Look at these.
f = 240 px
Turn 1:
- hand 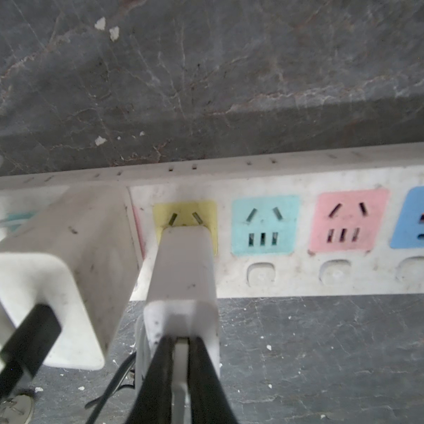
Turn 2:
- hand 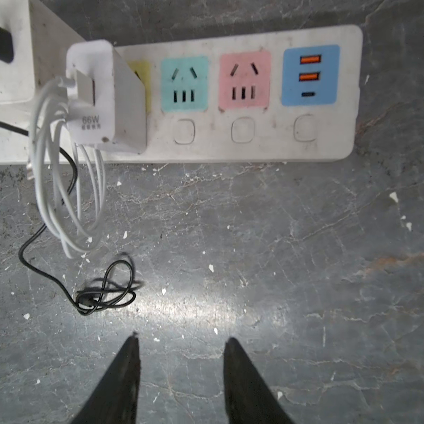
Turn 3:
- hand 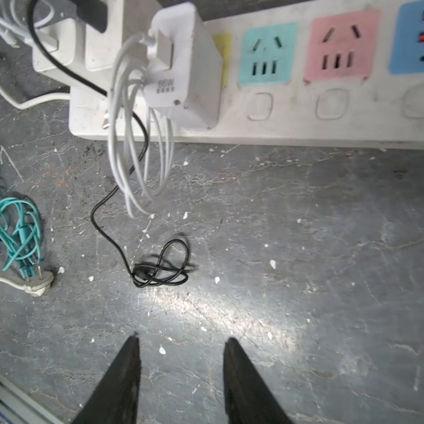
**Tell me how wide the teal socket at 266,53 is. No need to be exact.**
3 cm.

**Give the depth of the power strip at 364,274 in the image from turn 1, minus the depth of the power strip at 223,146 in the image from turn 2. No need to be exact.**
-3 cm.

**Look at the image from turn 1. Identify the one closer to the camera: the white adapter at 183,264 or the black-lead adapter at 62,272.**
The black-lead adapter.

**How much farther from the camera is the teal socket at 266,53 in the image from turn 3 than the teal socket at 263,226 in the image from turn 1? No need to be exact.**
3 cm.

